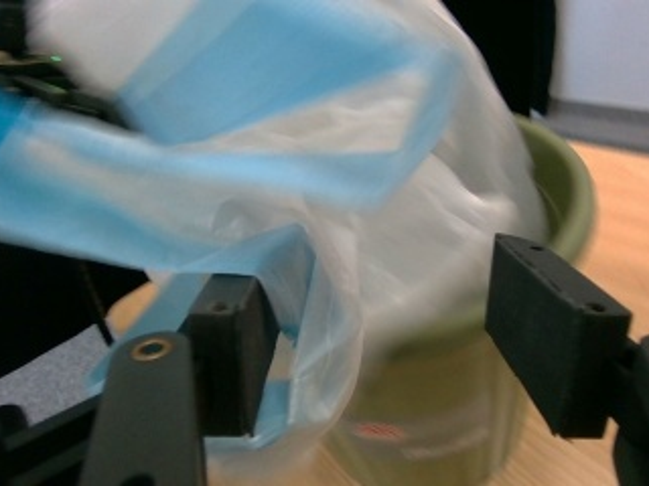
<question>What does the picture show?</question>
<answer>A black gripper is next to a translucent plastic bag with blue bands, at a round green bin on a wood-coloured surface.</answer>
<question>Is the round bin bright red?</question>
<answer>No, it's olive green.</answer>
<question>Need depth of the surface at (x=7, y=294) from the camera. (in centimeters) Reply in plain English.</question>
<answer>It's about 114.8 cm away.</answer>
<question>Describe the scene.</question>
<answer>A translucent white plastic bag with light blue bands is blurred in front of a round olive-green bin. Black gripper jaws are visible on the left and right. The bin stands on a light wood-coloured surface, with dark shapes and a pale wall behind.</answer>
